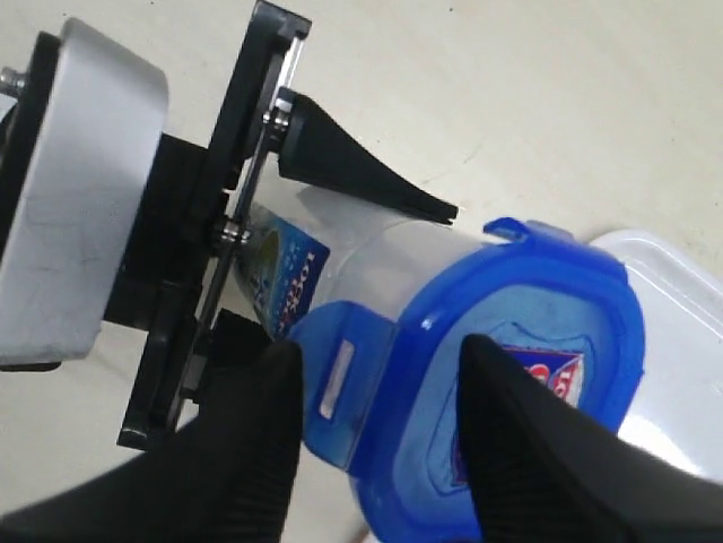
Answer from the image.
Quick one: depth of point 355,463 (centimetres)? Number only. 11.4
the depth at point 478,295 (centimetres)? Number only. 11.2
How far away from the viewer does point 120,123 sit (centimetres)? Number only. 12.1
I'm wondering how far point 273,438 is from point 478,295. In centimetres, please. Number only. 4.8
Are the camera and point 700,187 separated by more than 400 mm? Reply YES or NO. NO.
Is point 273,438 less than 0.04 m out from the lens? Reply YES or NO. NO.
